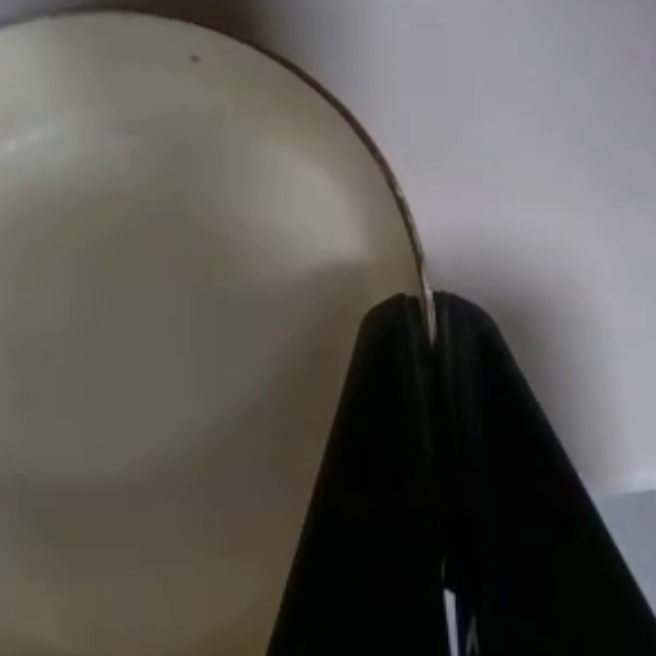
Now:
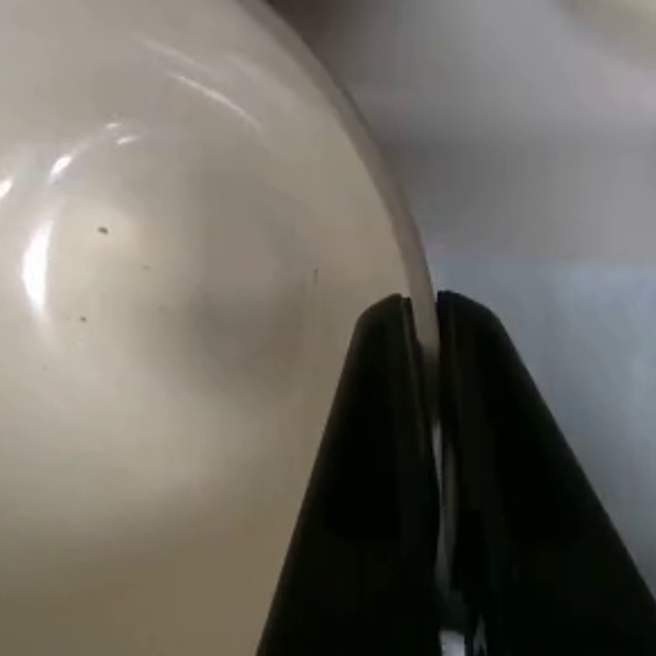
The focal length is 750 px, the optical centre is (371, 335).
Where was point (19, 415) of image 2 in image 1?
out of view
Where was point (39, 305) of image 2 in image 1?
out of view
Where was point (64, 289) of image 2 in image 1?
out of view
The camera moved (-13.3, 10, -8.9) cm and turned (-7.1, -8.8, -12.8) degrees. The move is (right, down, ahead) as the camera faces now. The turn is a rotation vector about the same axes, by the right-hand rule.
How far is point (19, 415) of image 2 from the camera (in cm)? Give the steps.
Match in image 1: out of view, so can't triangulate
Depth ≈ 17.7 cm
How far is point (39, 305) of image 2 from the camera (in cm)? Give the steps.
Match in image 1: out of view, so can't triangulate
Depth ≈ 18.2 cm
